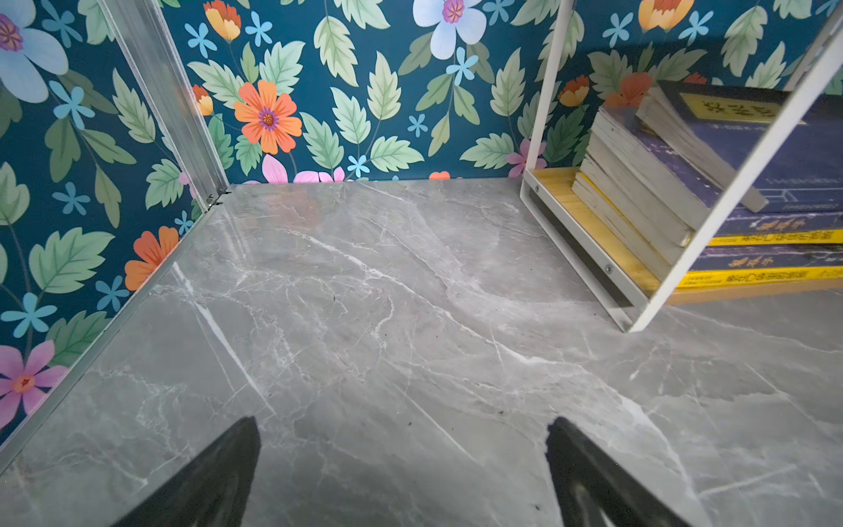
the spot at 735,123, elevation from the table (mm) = 114
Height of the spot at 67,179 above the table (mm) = 72
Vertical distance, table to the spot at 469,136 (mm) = 42
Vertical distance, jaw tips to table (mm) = 86
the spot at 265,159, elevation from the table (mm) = 18
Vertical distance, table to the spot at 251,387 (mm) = 0
